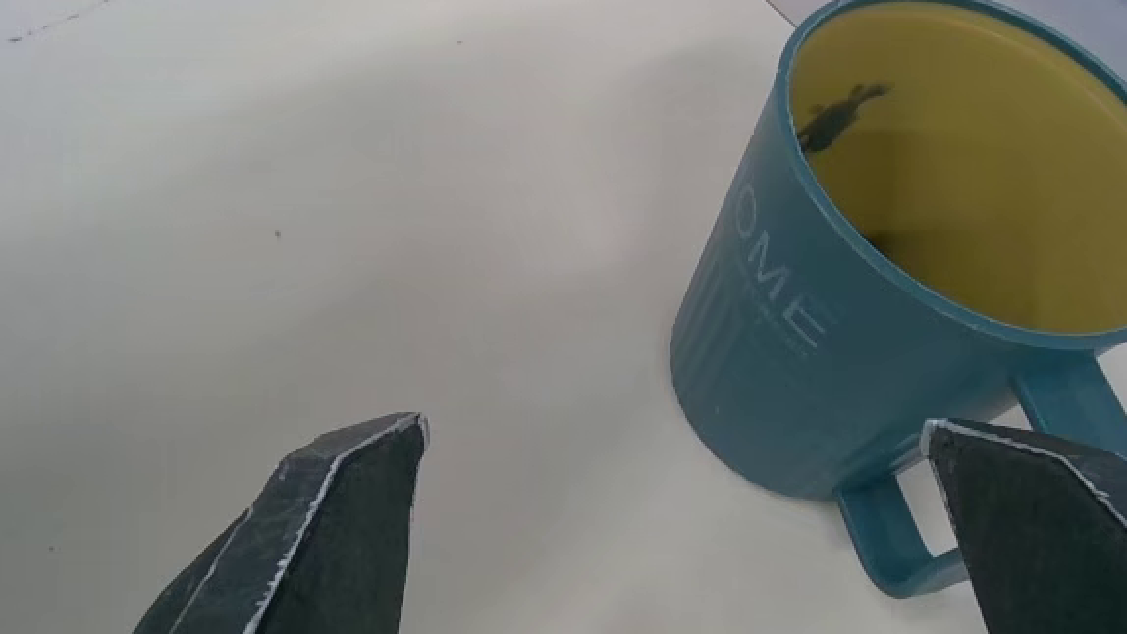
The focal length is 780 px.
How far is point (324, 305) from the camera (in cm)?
19.7
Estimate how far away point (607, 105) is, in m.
0.247
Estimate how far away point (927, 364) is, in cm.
13.3
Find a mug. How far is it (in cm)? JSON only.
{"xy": [888, 281], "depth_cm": 12.3}
